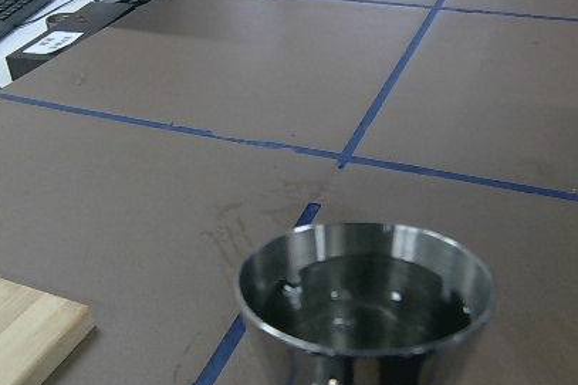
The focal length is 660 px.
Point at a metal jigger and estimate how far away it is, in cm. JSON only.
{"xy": [367, 314], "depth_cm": 13.6}
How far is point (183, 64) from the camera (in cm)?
76.0
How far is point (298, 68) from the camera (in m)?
0.74
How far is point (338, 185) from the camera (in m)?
0.54
